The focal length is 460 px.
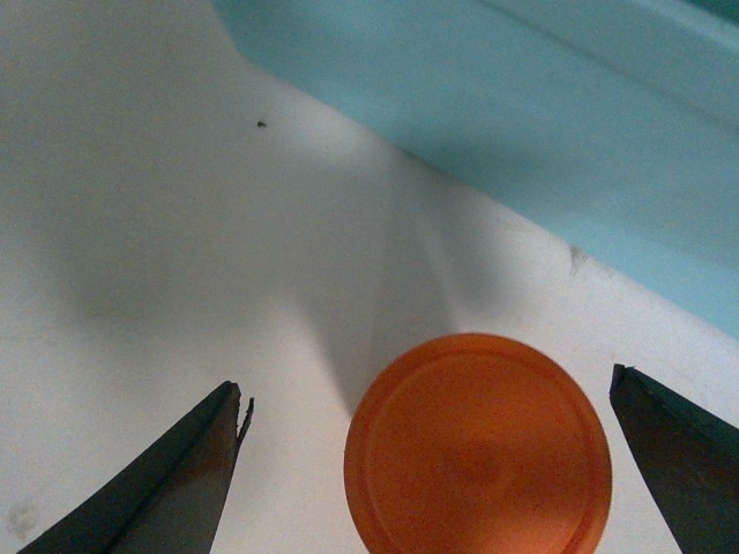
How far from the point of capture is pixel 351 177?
0.583ft

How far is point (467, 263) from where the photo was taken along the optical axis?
0.560ft

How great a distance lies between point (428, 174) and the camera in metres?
0.178

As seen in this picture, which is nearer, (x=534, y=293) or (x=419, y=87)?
(x=419, y=87)

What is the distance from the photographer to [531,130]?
0.119 meters

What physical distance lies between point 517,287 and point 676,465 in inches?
3.63

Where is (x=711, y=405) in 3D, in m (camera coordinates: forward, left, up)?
(0.160, -0.120, -0.043)

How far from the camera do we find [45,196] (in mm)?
175

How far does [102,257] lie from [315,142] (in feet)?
0.300

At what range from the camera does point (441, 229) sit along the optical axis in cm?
17.3

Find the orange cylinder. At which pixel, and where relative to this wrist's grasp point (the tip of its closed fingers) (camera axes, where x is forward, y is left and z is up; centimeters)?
(478, 444), offset (-1.7, -1.2, -0.7)

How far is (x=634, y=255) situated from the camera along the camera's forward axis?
14.8cm

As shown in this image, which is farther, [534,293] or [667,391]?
[534,293]

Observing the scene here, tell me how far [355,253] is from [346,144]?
4.4 cm

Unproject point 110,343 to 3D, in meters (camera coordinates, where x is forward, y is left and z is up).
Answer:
(0.162, 0.092, -0.022)

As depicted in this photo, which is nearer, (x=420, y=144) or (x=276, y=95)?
(x=420, y=144)

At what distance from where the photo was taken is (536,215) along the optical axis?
16.1 cm

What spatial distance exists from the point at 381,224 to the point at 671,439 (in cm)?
11.6
